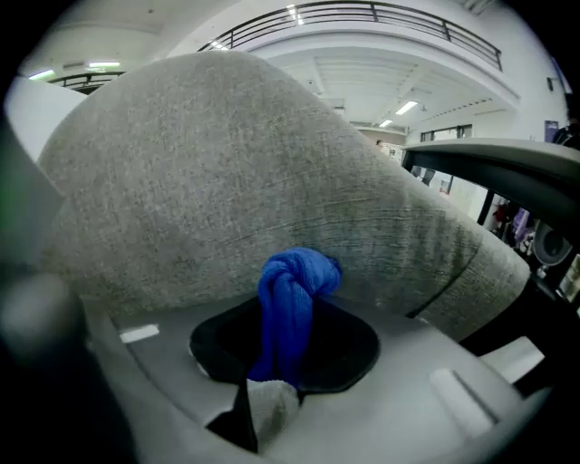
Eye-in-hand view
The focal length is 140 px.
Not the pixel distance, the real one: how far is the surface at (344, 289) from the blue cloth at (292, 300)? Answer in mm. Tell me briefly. The 3D distance between the surface at (344, 289) and the blue cloth at (292, 300) comes to 50mm.
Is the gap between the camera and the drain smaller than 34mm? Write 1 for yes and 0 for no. No drain in view, so I can't say.
